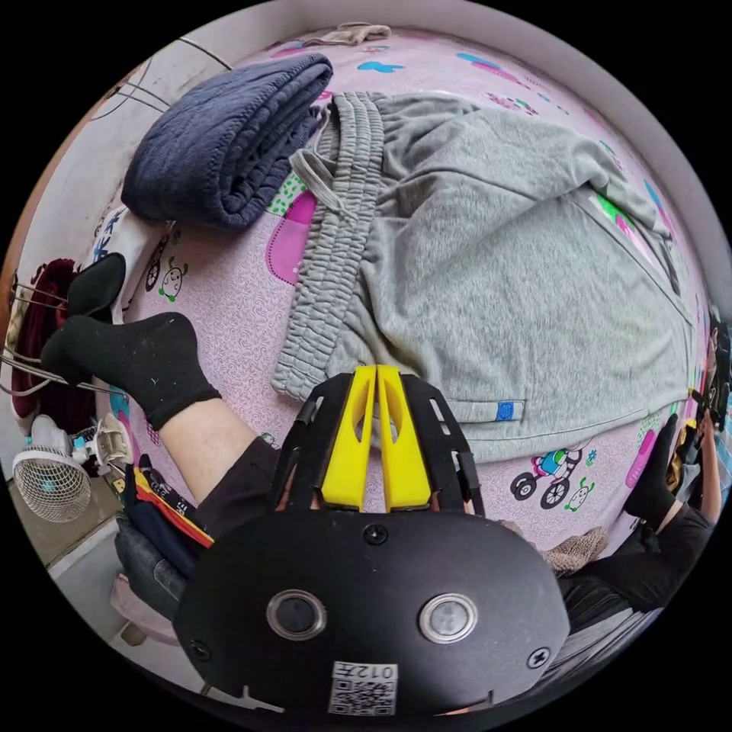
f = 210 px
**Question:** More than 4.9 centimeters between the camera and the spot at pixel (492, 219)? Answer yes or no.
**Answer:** Yes.

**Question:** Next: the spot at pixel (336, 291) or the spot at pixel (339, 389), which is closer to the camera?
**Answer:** The spot at pixel (339, 389).

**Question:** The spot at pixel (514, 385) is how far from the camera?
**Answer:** 15.2 centimeters.

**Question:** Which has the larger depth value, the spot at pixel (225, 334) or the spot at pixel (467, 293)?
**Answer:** The spot at pixel (225, 334).

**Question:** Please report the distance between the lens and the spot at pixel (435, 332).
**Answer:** 14.8 centimeters.

